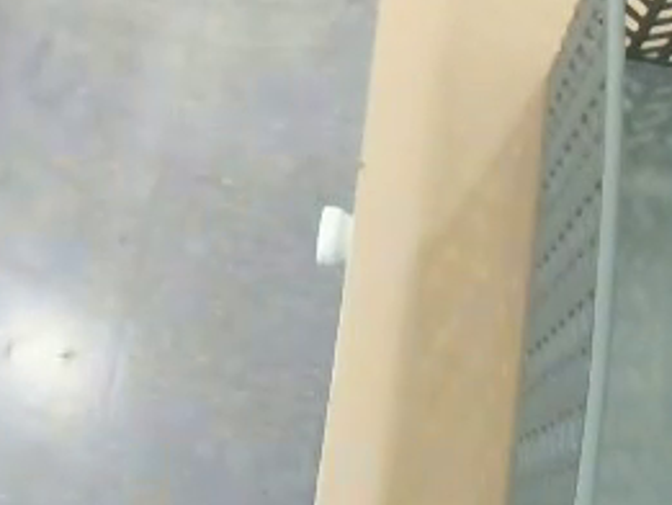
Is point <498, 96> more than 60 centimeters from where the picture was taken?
no
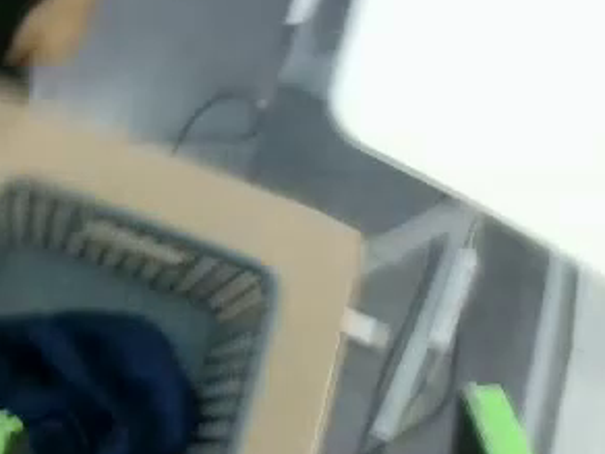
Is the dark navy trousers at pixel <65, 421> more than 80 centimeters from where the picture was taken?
no
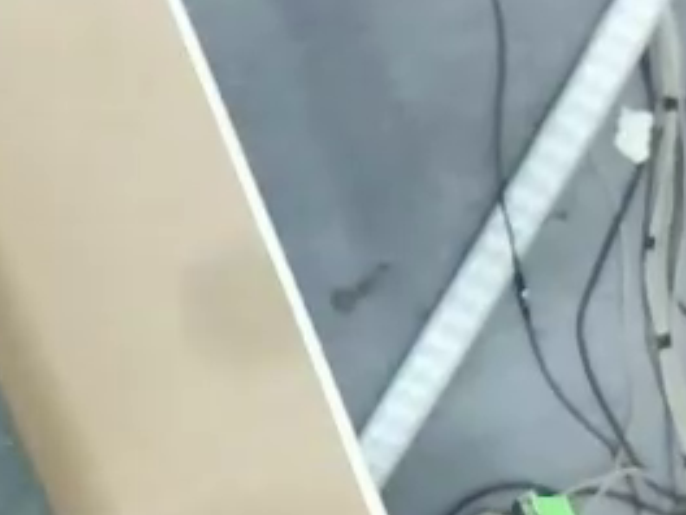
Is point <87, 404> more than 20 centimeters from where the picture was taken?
yes
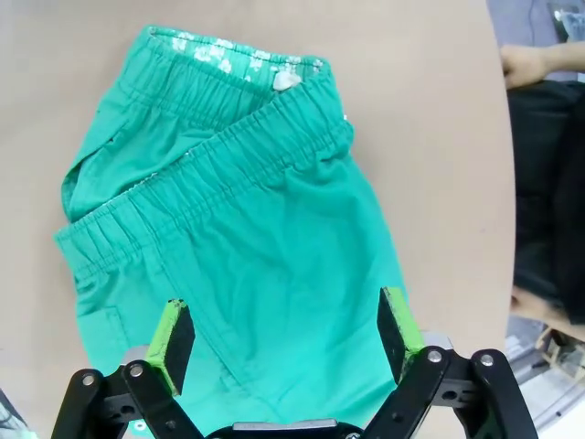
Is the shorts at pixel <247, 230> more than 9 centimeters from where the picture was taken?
yes
